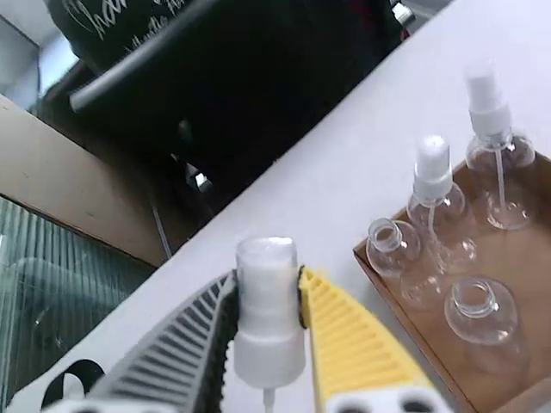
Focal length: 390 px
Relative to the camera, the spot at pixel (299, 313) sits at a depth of 0.13 metres.
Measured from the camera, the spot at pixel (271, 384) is 0.13 metres away.
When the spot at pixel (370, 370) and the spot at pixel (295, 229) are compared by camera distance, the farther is the spot at pixel (295, 229).
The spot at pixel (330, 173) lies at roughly 0.45 metres from the camera.
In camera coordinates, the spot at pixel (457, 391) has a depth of 0.28 metres.
